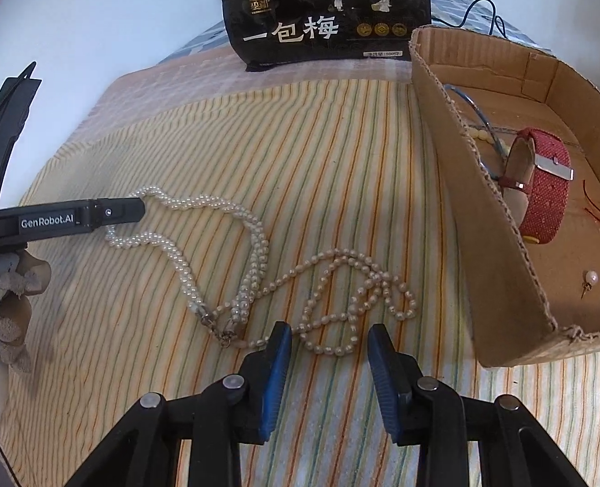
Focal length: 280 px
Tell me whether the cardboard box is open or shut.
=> The cardboard box is open.
Is the red watch located at (546,185) less than 0.15 m away from where the picture was taken? (Y/N)
=> Y
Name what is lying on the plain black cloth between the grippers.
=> The cloth is striped and pale, not plain black; pearl-like beads lie on it.
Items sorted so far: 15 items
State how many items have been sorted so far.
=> 15 items
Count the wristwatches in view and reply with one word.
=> One
